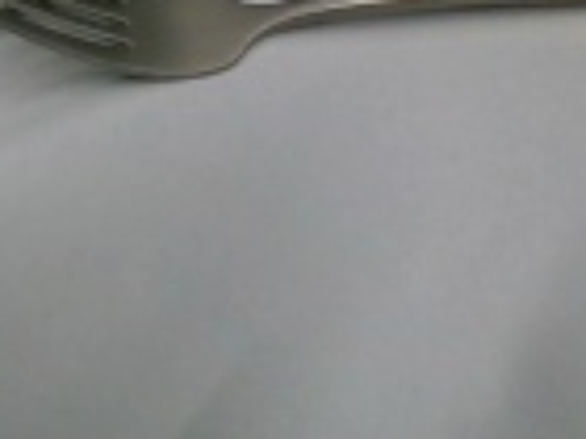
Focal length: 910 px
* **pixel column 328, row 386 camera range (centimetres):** 14.1
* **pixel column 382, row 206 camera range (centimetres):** 16.1
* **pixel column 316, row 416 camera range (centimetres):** 13.8
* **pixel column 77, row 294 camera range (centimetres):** 14.7
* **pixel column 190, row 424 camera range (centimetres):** 13.7
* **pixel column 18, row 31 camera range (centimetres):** 17.0
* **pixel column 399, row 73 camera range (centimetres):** 17.9
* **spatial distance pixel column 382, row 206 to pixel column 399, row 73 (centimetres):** 3.3
